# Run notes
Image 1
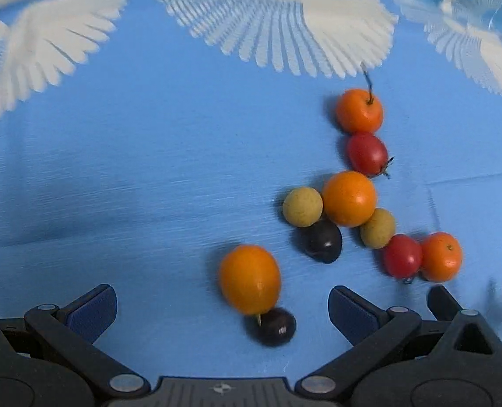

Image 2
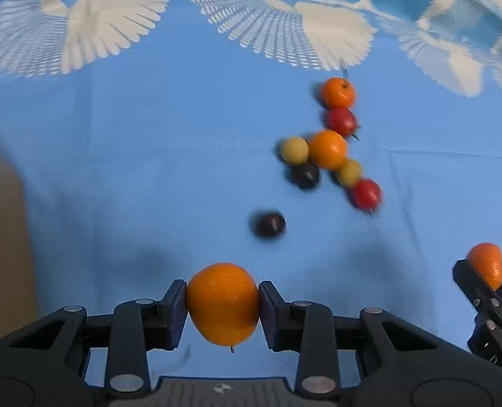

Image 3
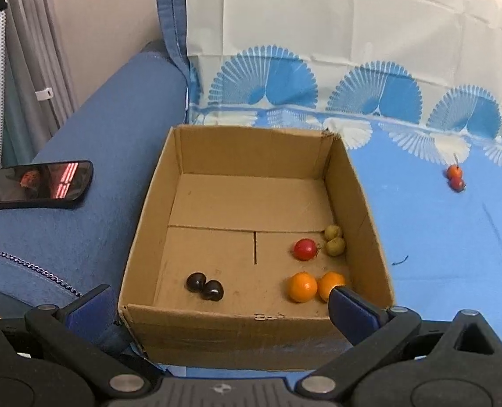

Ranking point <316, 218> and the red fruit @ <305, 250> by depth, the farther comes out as point <316, 218>.
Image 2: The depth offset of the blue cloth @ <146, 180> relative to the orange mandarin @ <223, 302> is 5.4 inches.
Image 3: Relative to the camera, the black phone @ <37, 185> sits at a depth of 13.3 inches.
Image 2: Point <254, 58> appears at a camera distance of 13.4 inches.
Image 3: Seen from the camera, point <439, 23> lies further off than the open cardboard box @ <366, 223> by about 9.3 inches.
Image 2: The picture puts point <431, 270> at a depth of 12.1 inches.
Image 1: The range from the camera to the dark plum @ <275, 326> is 6.8 inches.
